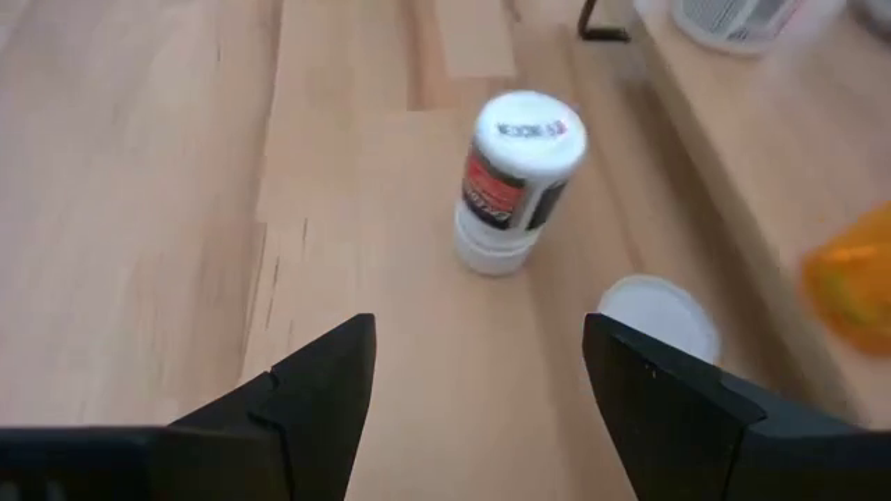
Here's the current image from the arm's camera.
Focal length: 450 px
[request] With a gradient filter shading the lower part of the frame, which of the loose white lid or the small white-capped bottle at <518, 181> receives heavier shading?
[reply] the loose white lid
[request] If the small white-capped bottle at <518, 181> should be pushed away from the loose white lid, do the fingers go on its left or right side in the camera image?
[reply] right
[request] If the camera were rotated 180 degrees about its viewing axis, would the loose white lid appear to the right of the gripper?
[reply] no
